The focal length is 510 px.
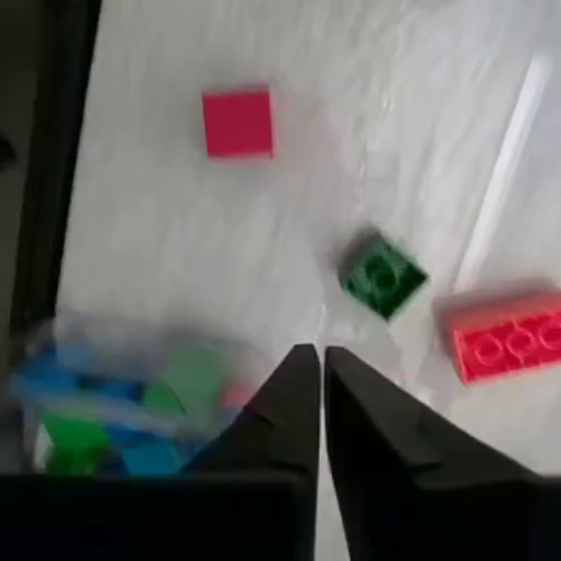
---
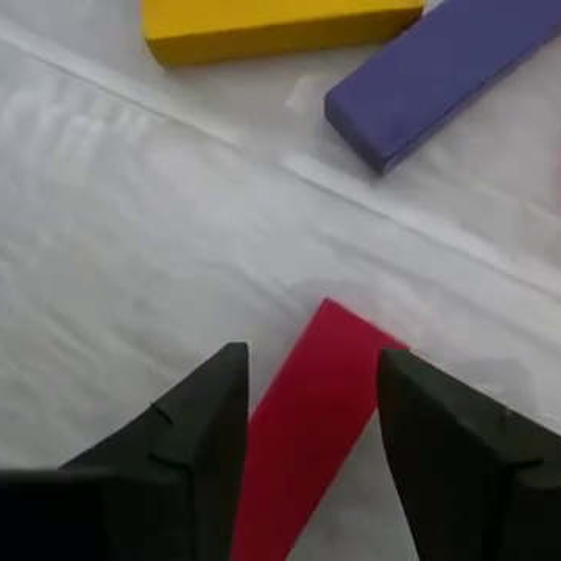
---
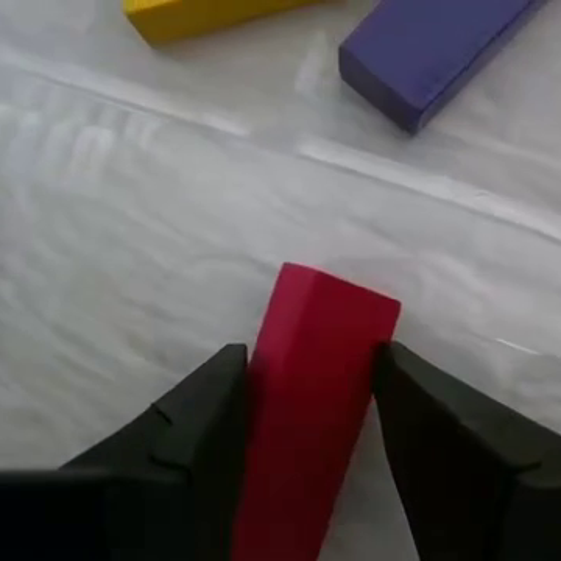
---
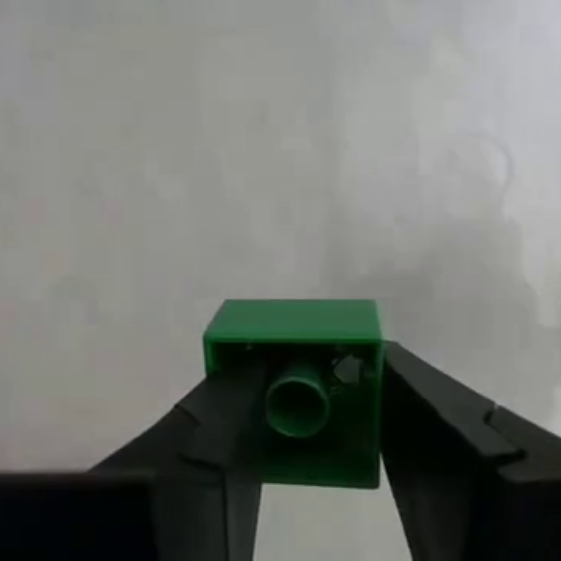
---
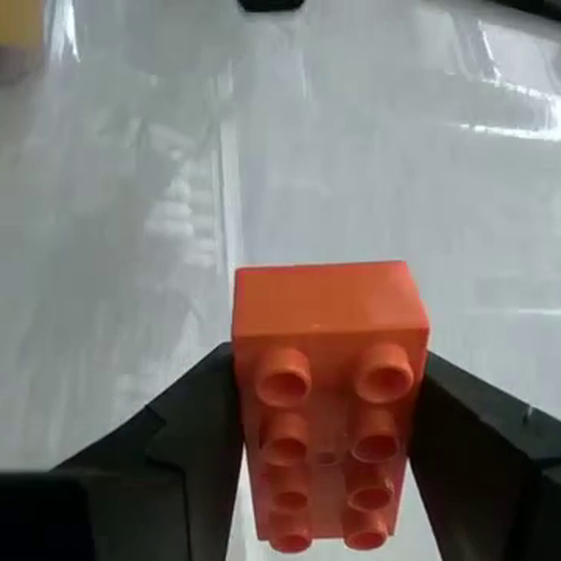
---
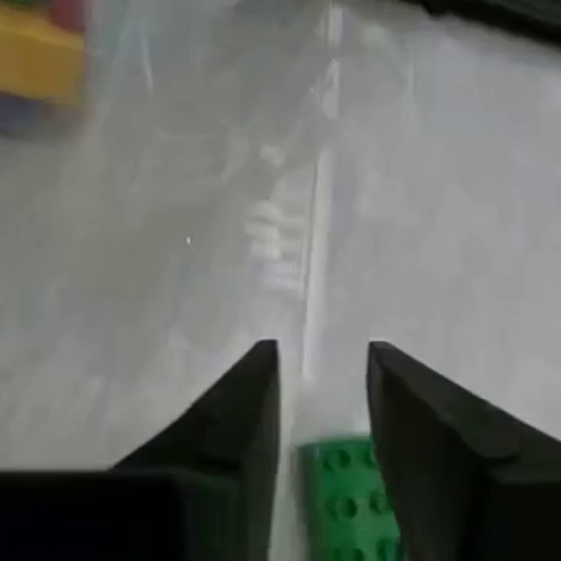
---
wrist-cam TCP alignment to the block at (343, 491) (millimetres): right 17, down 85
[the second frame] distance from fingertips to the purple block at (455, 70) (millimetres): 83
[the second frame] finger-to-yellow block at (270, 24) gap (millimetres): 91
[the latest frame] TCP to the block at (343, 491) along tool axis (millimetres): 54
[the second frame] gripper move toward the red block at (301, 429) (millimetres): left 3, down 22, forward 7
